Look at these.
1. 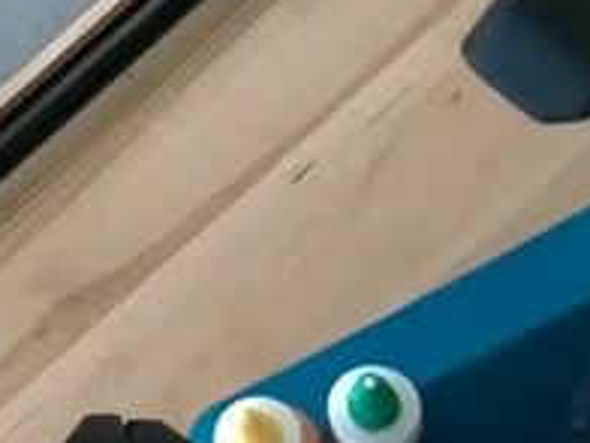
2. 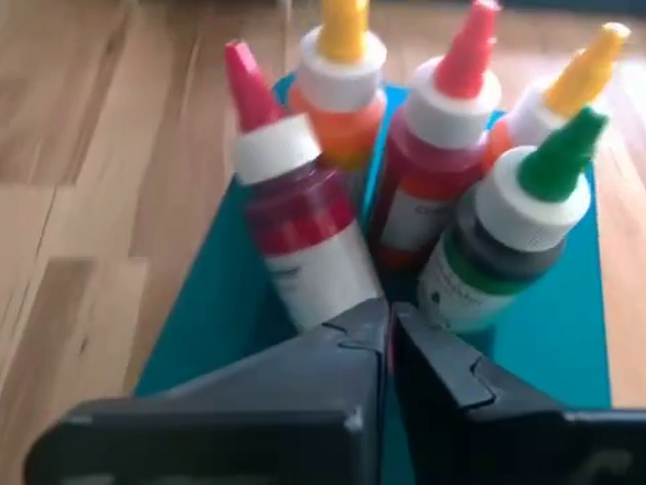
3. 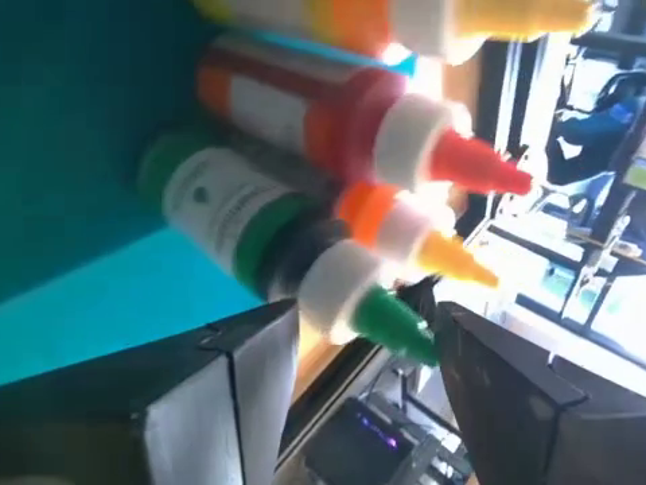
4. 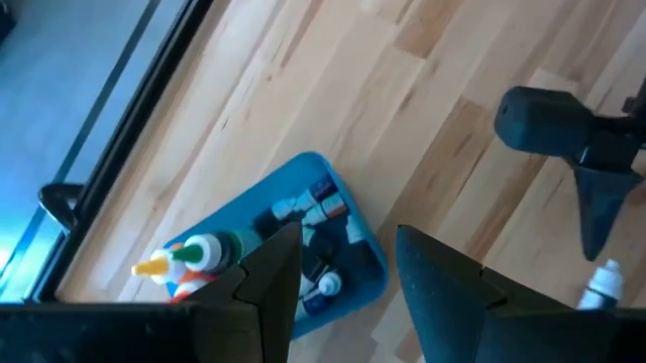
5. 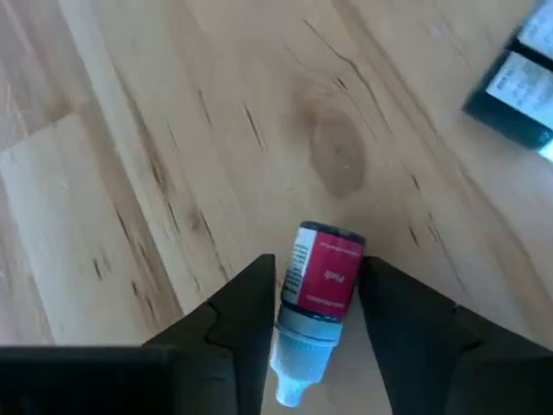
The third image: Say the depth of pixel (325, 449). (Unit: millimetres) Approximately 2773 mm
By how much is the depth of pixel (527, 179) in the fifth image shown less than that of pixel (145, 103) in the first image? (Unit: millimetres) 390 mm
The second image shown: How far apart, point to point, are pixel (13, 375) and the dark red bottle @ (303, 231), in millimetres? Approximately 135 mm
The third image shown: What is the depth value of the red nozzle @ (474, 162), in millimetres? Approximately 117 mm
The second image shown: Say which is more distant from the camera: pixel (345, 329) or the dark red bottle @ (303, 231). The dark red bottle @ (303, 231)
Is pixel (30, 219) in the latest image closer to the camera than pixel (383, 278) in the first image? Yes
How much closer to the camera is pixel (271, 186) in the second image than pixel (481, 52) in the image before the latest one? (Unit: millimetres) 165 mm
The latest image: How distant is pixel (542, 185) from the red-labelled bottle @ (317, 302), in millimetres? Approximately 70 mm
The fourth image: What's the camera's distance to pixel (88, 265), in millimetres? Approximately 419 mm
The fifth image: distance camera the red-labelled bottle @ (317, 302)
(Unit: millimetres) Approximately 89 mm
